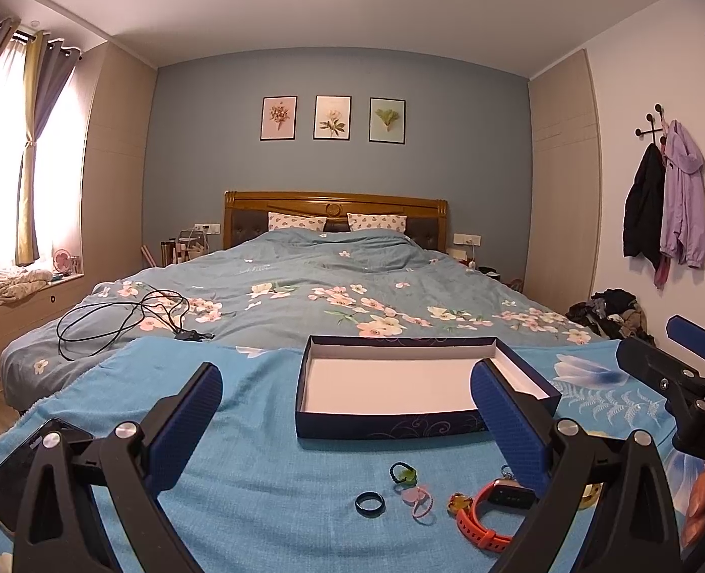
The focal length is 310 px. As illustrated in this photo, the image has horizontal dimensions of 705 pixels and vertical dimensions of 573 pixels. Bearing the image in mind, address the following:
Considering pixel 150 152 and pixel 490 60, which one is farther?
pixel 150 152

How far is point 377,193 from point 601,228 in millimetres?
1736

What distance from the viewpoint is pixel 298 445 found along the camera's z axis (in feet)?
0.848

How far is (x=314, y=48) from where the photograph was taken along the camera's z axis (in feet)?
6.833

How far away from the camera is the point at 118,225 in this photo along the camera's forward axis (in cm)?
205.5

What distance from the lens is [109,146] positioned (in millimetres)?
1729

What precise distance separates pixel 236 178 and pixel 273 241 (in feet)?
2.684

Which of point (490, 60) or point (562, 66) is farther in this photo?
point (490, 60)

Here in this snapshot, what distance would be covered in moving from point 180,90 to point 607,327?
3694 mm

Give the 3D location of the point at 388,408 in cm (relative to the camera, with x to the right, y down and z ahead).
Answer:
(4.1, 13.6, 32.7)

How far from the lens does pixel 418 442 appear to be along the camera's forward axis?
0.886ft

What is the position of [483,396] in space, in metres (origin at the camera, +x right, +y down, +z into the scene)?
(0.046, 0.039, 0.098)

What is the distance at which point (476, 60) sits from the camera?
205.2 cm

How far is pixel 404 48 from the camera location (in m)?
2.047

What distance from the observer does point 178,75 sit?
2.075 m

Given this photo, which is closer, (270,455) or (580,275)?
(270,455)

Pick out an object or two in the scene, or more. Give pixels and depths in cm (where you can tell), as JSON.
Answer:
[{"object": "pink hair tie", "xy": [418, 501]}, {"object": "black phone", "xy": [22, 470]}, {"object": "black cable", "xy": [131, 322]}, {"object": "green hair tie", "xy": [404, 473]}, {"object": "dark blue open box", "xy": [383, 425], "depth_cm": 27.0}, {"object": "dark ring", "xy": [370, 503]}]

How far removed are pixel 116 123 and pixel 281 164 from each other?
1.534 m
